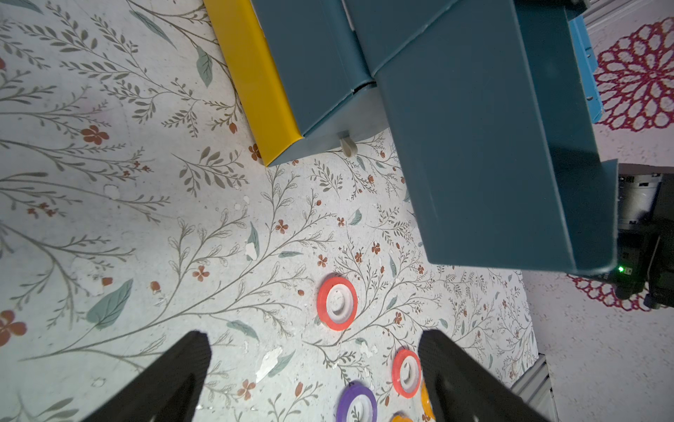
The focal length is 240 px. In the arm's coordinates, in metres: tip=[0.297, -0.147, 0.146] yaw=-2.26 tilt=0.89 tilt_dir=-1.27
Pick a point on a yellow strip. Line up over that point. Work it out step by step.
Yellow strip: pixel (249, 60)
Going straight down, the gripper lands at: (230, 302)
Gap right in the image ≈ -0.013 m (measured parallel to the ground, though from here the point appears right of the landing spot)
Gap up in the image ≈ 0.192 m
Image right, in the arm's axes = (cos(yaw), sin(yaw)) = (cos(-2.26), sin(-2.26)) = (-0.636, -0.772)
Image up, in the arm's axes = (-sin(yaw), cos(yaw)) = (0.772, -0.636)
Move = gap right * image right + gap up * image up = -0.013 * (-0.636, -0.772) + 0.192 * (0.772, -0.636) = (0.156, -0.112) m
Goal = tip + move = (0.297, -0.147) + (0.156, -0.112) = (0.453, -0.259) m
Length of the move = sqrt(0.156^2 + (-0.112)^2) = 0.192 m
Lined up to begin with (within 0.02 m)? 0.192 >= 0.02, so no
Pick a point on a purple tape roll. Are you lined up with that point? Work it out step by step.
Purple tape roll: pixel (356, 390)
Going straight down, the gripper lands at: (230, 302)
Gap right in the image ≈ 0.145 m
Gap up in the image ≈ -0.099 m
Image right, in the arm's axes = (cos(yaw), sin(yaw)) = (cos(-2.26), sin(-2.26)) = (-0.636, -0.772)
Image up, in the arm's axes = (-sin(yaw), cos(yaw)) = (0.772, -0.636)
Move = gap right * image right + gap up * image up = 0.145 * (-0.636, -0.772) + (-0.099) * (0.772, -0.636) = (-0.169, -0.049) m
Goal = tip + move = (0.297, -0.147) + (-0.169, -0.049) = (0.128, -0.196) m
Length of the move = sqrt((-0.169)^2 + (-0.049)^2) = 0.176 m
Lined up (within 0.02 m)? 0.176 >= 0.02, so no
